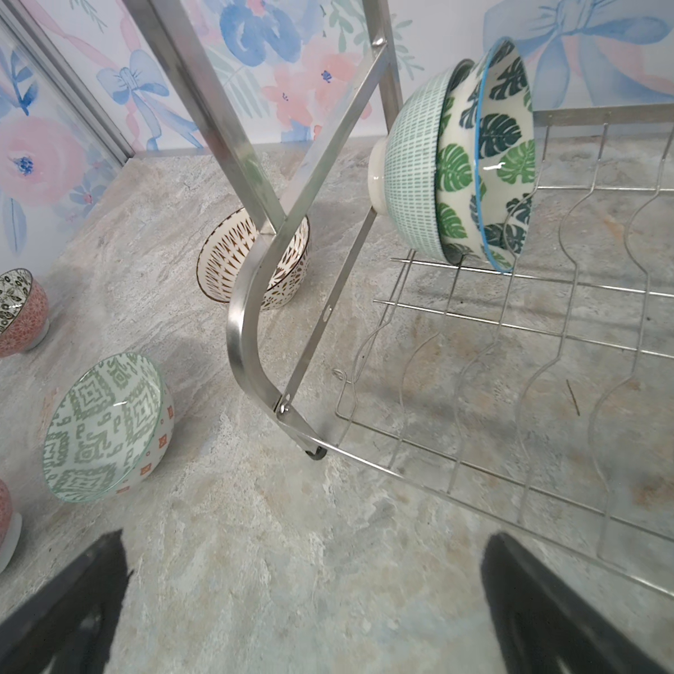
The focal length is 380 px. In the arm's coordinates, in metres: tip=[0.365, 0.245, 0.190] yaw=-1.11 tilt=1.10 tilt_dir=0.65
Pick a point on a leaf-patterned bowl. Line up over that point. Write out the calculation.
Leaf-patterned bowl: pixel (505, 160)
Going straight down, the gripper lands at: (401, 586)
Gap right in the image ≈ 0.121 m
Gap up in the image ≈ 0.239 m
Image right, in the arm's axes = (cos(yaw), sin(yaw)) = (cos(-1.11), sin(-1.11)) = (0.445, -0.896)
Image up, in the arm's axes = (-sin(yaw), cos(yaw)) = (0.896, 0.445)
Move = gap right × image right + gap up × image up = 0.121 × (0.445, -0.896) + 0.239 × (0.896, 0.445) = (0.268, -0.002) m
Target = tip + move = (0.365, 0.245) + (0.268, -0.002) = (0.633, 0.243) m
Distance to move = √(0.268² + (-0.002)²) = 0.268 m
Lined up before moving (within 0.02 m)? 0.268 ≥ 0.02, so no
